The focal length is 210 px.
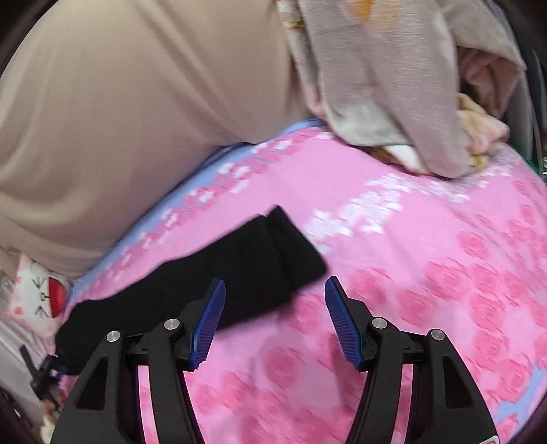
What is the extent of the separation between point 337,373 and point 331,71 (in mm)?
377

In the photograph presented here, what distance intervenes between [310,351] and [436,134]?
27.8cm

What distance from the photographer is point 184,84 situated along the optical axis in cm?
33.9

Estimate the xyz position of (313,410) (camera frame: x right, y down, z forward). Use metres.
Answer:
(0.027, 0.127, 0.107)

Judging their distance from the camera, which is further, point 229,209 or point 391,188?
point 229,209

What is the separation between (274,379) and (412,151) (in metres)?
0.318

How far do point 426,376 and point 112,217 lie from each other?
669 millimetres

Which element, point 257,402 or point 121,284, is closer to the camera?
point 257,402

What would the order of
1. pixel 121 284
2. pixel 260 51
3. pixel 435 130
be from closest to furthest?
pixel 435 130, pixel 260 51, pixel 121 284

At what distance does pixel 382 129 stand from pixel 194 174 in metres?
0.474

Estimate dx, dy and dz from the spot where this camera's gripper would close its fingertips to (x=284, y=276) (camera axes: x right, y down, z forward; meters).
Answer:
(0.008, 0.007, 0.066)

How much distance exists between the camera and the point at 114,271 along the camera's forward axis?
47.1 centimetres

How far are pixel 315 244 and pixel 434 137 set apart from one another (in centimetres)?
20.8

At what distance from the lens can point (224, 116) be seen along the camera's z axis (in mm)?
413

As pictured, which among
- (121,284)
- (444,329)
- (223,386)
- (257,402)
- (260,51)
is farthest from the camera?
(121,284)

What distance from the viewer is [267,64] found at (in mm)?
338

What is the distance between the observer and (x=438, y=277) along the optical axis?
0.408 feet

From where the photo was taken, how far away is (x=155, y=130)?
379mm

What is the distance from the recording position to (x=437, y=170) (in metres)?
0.222

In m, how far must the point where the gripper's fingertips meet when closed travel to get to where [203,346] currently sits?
0.063

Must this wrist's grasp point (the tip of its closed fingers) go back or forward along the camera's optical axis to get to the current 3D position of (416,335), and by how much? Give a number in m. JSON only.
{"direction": "back", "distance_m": 0.061}

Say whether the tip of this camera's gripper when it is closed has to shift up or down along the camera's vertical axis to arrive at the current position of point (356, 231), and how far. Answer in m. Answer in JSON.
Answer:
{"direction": "up", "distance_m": 0.034}

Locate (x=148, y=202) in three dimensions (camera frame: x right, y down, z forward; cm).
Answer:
(-34.9, -7.6, 51.3)

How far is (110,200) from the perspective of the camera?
424 millimetres

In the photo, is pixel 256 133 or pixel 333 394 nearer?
pixel 333 394

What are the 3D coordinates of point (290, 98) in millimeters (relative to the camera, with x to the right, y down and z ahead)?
(34, -288, 403)

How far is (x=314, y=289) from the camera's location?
17.8 cm
